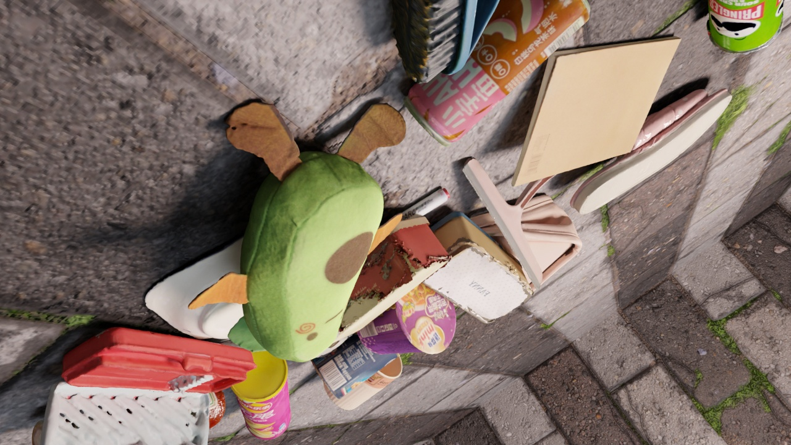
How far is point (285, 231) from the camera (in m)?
0.43
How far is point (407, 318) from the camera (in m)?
0.69
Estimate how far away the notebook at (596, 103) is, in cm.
62.6
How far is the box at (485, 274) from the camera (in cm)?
71.7
